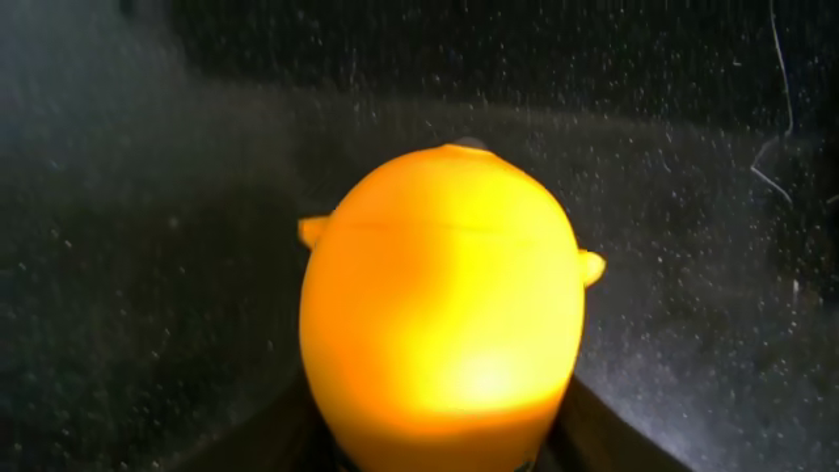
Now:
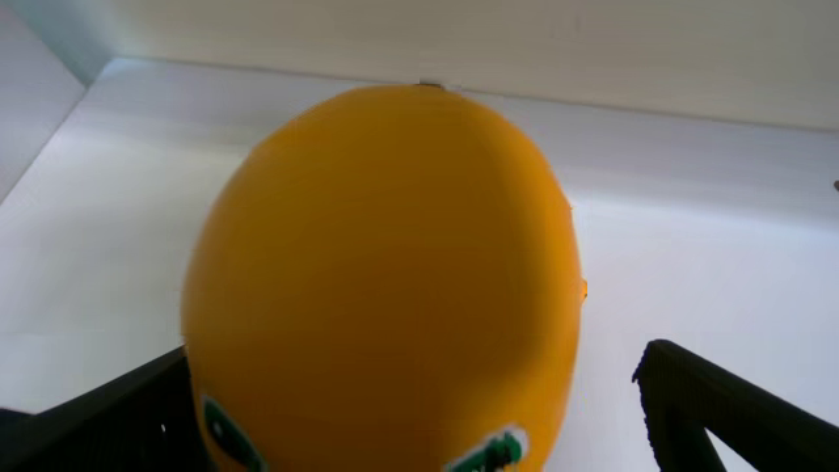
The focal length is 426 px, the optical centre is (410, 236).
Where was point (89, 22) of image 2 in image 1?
out of view
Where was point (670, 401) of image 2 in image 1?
on the gripper
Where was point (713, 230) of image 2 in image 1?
out of view
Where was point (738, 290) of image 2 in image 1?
out of view
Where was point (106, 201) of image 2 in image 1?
out of view
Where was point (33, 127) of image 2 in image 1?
out of view
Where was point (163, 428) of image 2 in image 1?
on the gripper
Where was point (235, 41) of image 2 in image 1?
out of view
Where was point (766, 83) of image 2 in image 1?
out of view
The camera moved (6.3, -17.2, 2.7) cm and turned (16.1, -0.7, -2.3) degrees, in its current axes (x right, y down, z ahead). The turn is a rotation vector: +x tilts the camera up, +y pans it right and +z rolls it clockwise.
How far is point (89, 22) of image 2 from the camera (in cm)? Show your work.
Same point in image 1: out of view, so can't triangulate
Depth ≈ 23.4 cm
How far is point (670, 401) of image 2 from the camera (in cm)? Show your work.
Same point in image 1: it moves with the camera, so can't triangulate
Depth ≈ 8.6 cm
